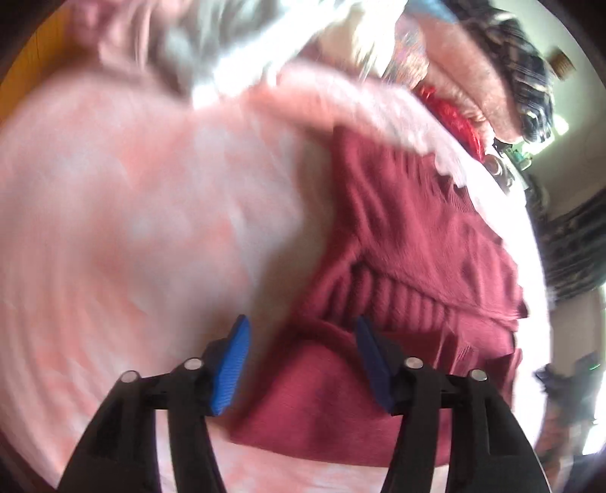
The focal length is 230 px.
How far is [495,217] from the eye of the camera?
42.2 cm

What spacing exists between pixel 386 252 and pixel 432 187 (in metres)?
0.178

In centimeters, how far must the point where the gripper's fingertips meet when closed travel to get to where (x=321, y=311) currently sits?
5.5

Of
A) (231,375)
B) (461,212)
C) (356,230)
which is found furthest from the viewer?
(461,212)

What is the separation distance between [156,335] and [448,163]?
0.572m

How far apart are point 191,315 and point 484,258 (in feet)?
1.433

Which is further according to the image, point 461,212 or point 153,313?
point 461,212

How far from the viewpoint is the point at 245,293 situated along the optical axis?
17.9 cm

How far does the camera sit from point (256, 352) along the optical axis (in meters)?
0.167

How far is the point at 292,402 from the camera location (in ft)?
0.444

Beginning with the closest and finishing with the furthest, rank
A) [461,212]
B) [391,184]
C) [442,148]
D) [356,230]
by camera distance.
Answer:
1. [356,230]
2. [391,184]
3. [461,212]
4. [442,148]

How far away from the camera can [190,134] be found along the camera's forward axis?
21.1cm

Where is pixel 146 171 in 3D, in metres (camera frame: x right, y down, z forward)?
(-0.154, -0.086, 0.180)

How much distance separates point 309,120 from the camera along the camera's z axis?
27.7 cm

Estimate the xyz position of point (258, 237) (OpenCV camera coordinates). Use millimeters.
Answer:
(-38, -17, 198)

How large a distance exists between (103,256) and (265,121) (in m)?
0.236

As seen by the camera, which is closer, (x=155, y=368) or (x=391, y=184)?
(x=155, y=368)

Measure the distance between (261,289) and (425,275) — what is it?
0.185m

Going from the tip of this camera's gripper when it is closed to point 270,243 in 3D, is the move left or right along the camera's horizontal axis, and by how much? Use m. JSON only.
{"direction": "left", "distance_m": 0.027}

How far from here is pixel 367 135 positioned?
0.310 meters

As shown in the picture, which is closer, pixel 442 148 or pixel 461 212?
pixel 461 212

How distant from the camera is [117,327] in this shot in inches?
5.20

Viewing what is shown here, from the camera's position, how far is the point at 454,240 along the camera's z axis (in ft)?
0.957

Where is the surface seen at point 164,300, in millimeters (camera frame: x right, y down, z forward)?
(-105, 33, 154)

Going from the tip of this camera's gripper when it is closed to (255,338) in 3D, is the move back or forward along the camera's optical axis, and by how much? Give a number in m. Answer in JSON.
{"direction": "forward", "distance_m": 0.039}

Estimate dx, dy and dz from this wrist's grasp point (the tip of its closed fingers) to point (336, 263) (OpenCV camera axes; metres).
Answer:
(0.030, -0.030, 0.070)

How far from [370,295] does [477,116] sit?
2.576 feet
